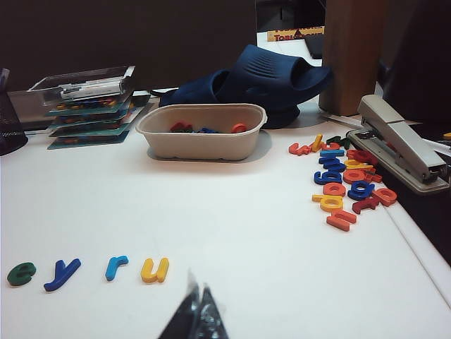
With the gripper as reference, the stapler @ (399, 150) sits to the right.
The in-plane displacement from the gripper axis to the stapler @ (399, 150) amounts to 20 centimetres to the right and 10 centimetres down.
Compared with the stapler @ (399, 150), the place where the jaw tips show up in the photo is lower.
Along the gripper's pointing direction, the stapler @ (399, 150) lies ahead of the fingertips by 28 centimetres.
